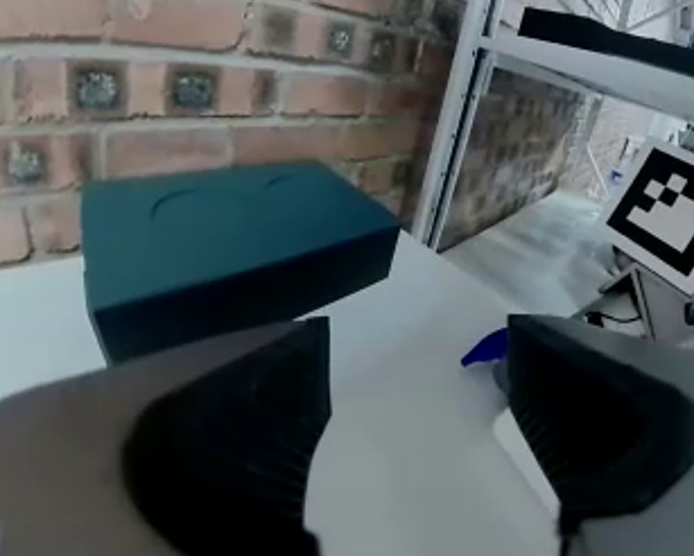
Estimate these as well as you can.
Determine whether point column 536, row 186 or point column 213, row 324 is closer to the camera.
(1) point column 213, row 324
(2) point column 536, row 186

1

depth from camera for point column 245, row 41
(1) 0.121 m
(2) 0.257 m
(3) 0.176 m

2

Point column 200, row 220 is how far from point column 245, row 41?
(1) 0.338 m
(2) 0.163 m
(3) 0.078 m

2

I'd like the distance from the camera to point column 297, row 96.
(1) 0.794 m
(2) 0.322 m
(3) 0.506 m
(4) 1.247 m

2

How far away does point column 200, row 220 sit from the point where this was shot?
(1) 0.256 m
(2) 0.143 m

1

Quick check: how far is point column 631, row 50 from point column 536, row 186?
(1) 0.358 m
(2) 0.783 m
(3) 0.164 m

2

